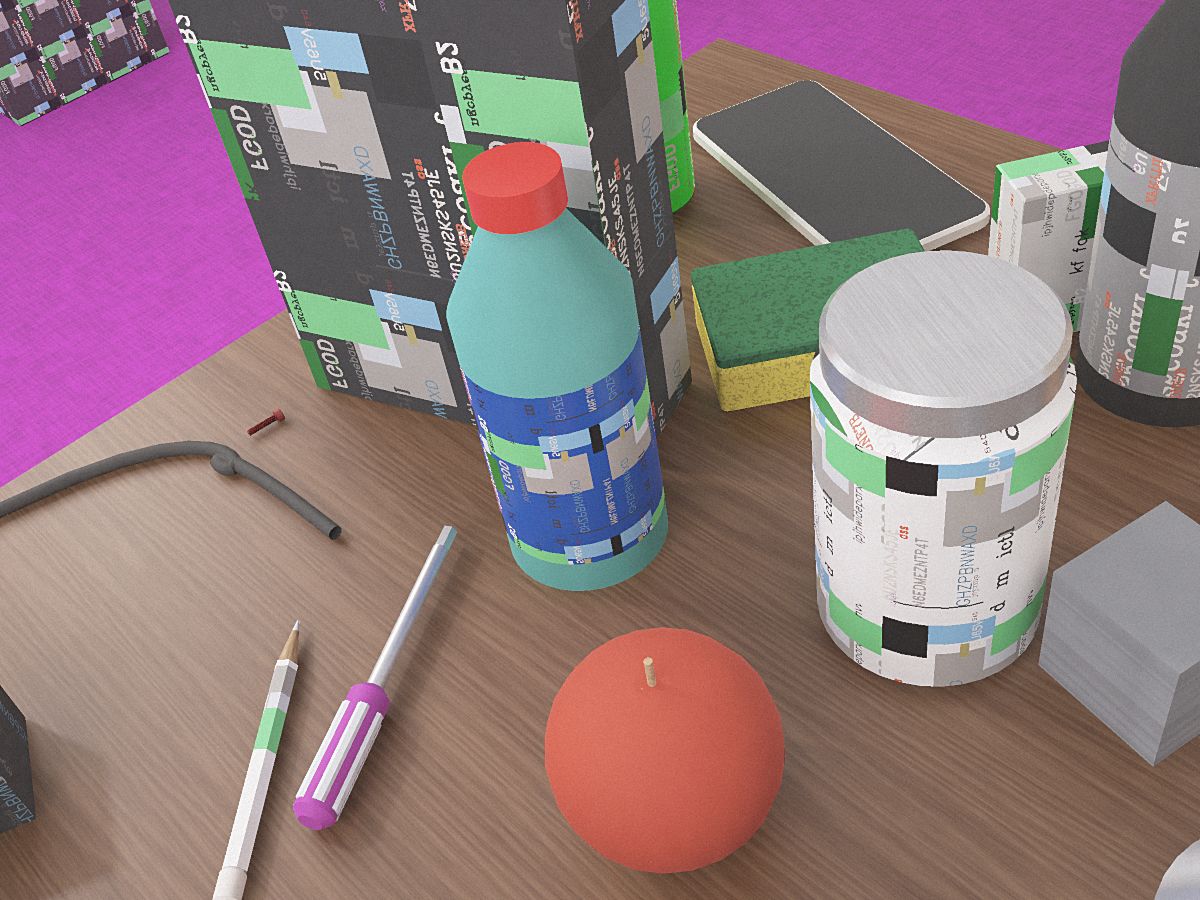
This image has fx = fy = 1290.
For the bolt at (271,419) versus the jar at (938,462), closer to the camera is the jar.
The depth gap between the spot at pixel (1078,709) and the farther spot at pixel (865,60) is 161.8 cm.
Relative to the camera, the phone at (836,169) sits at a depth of 63.4 cm.
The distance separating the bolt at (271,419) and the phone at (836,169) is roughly 29.7 cm.
